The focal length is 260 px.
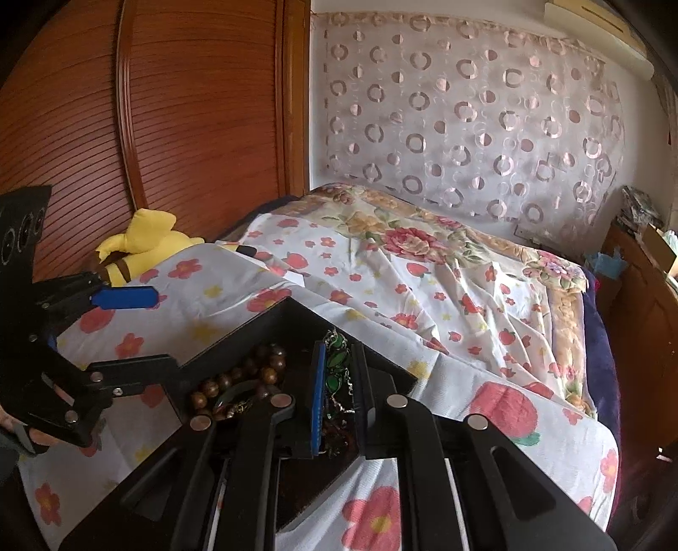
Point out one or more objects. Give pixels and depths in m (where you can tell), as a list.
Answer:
- green-stone necklace [337, 369]
- wooden wardrobe [191, 106]: 0.623 m
- box [271, 318]: 0.210 m

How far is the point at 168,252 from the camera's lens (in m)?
0.569

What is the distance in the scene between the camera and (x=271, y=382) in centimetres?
17.6

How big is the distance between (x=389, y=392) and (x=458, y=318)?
62.0cm

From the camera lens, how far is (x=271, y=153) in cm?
105.9

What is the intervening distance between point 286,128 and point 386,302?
0.939 meters

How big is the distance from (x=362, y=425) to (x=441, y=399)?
0.160 metres

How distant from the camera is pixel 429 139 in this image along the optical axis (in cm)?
152.3

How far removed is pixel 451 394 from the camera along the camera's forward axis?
0.202 m

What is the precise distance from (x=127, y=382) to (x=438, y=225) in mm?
1178

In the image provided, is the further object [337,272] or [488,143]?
[488,143]

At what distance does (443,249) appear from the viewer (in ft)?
3.030

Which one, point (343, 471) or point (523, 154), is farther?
point (523, 154)

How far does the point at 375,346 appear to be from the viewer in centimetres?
24.5

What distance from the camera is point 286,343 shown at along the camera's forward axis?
0.229 metres

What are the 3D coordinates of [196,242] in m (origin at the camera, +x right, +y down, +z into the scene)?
(-0.440, -0.137, 0.724)

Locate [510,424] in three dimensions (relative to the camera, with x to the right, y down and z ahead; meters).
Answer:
(0.154, 0.124, 0.170)
